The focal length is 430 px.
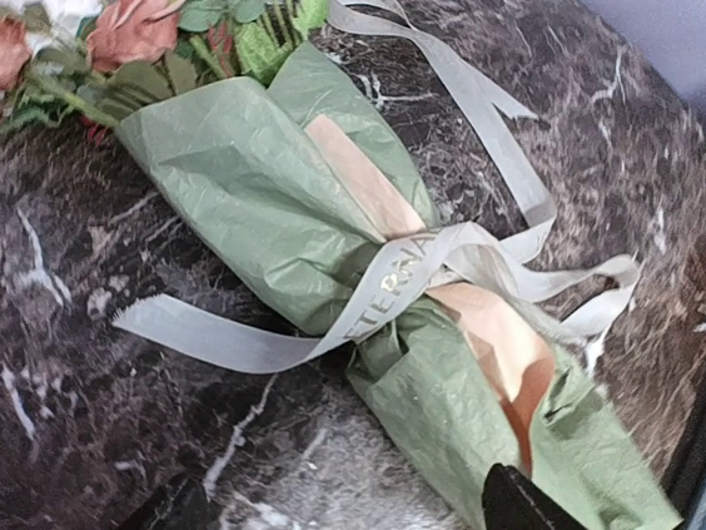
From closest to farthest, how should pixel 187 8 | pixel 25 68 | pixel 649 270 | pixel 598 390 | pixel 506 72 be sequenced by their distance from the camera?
pixel 25 68 → pixel 187 8 → pixel 598 390 → pixel 649 270 → pixel 506 72

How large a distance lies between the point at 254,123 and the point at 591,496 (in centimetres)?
22.3

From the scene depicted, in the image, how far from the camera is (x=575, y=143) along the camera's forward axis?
1.012 feet

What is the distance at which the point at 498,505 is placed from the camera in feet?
0.287

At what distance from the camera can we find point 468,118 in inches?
11.31

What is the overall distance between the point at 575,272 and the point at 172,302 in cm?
24.3

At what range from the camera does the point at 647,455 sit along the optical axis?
224 millimetres

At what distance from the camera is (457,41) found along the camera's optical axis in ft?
1.056

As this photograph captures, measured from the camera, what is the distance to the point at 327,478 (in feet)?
0.611

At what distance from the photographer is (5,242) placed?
18.8cm

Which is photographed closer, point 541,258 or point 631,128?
point 541,258

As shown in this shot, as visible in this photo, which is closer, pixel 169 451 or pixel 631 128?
pixel 169 451

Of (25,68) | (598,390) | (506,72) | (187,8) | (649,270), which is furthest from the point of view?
(506,72)

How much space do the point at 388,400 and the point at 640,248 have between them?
0.250 m

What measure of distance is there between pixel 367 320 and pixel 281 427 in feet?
0.239

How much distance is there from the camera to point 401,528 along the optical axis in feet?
0.602

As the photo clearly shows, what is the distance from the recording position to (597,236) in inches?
10.93

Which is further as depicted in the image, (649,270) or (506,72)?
(506,72)

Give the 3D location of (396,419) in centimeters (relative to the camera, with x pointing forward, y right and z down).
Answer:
(16.8, 1.8, 6.3)

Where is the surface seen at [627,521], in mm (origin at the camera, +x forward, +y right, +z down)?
(149, 131, 120)

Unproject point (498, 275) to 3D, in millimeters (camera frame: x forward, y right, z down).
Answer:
(175, 62, 4)

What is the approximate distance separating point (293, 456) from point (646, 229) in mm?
312

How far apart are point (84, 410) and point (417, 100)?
0.912 ft
